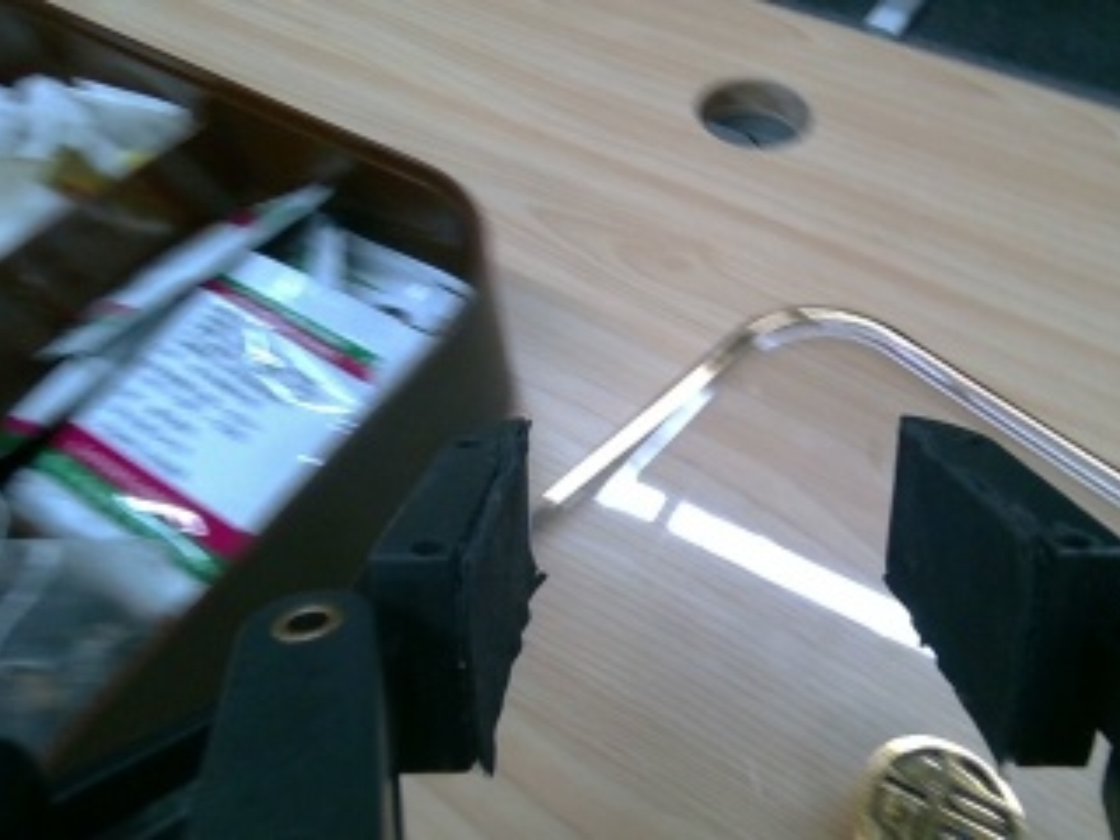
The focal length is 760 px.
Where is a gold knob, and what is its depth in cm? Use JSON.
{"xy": [936, 792], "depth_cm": 15.9}
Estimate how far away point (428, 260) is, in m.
0.229
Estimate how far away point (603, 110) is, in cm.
32.8
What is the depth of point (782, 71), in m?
0.346
